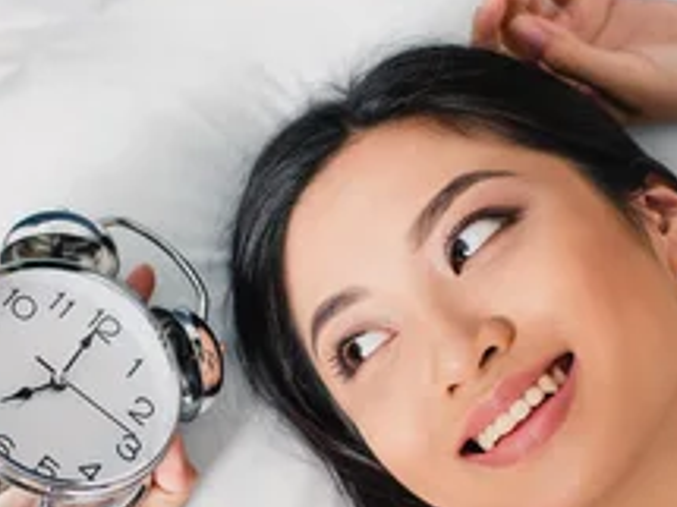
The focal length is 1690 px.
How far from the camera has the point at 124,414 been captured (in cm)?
88

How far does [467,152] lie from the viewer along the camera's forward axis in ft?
3.15

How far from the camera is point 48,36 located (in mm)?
1150

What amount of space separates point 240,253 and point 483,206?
0.17m

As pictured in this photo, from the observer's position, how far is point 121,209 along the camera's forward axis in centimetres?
103

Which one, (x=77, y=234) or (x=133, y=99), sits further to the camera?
(x=133, y=99)

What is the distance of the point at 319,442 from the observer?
1022 millimetres

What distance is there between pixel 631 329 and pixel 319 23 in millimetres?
323

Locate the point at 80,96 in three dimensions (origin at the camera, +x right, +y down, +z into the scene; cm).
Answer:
(-16, -10, 107)

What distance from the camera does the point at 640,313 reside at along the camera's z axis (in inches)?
36.8

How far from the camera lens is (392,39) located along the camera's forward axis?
112cm

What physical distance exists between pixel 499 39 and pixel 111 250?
12.9 inches

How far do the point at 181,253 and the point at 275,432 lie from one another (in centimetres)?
12

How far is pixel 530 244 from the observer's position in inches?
36.6

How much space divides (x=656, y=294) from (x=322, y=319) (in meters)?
0.19

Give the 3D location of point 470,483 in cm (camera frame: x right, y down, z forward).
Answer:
(7, 13, 92)

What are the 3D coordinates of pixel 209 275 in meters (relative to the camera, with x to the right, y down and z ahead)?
(-0.08, 0.01, 1.05)

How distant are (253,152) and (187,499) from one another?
238 mm

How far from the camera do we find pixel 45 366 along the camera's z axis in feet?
2.88
